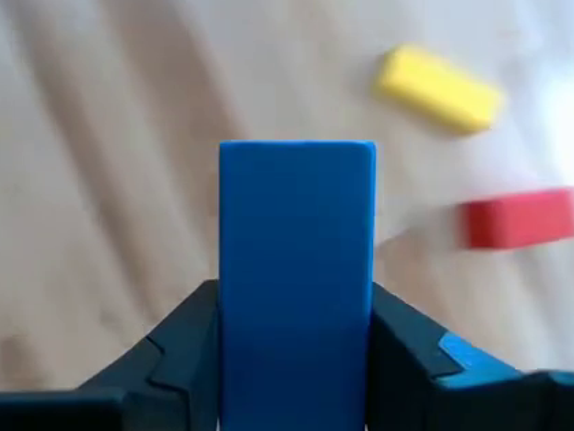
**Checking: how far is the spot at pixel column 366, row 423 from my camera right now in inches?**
3.4

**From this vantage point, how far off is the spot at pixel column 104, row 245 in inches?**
8.5

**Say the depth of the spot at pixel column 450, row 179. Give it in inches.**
11.2

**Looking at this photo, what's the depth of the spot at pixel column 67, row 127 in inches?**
8.4

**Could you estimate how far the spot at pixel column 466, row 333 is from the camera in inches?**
11.3

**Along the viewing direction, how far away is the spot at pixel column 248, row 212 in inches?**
3.3

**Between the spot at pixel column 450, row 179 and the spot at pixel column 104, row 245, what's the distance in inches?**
8.2

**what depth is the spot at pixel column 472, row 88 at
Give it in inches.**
10.8

